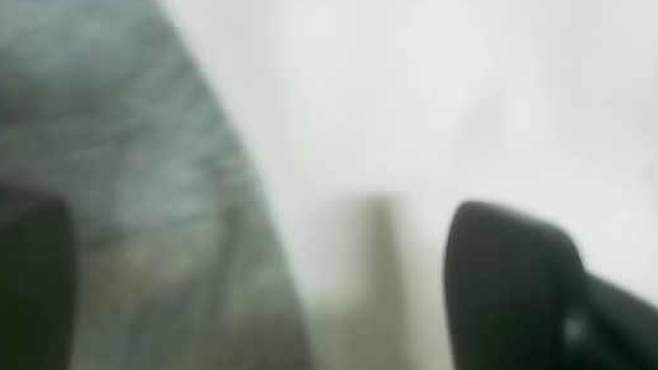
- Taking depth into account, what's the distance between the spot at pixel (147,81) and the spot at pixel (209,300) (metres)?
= 0.05
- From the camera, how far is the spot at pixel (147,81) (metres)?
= 0.15
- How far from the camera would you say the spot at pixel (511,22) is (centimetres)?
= 15
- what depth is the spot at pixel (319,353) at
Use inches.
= 6
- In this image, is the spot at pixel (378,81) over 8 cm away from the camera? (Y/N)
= Y.
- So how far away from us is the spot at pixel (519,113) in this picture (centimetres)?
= 15
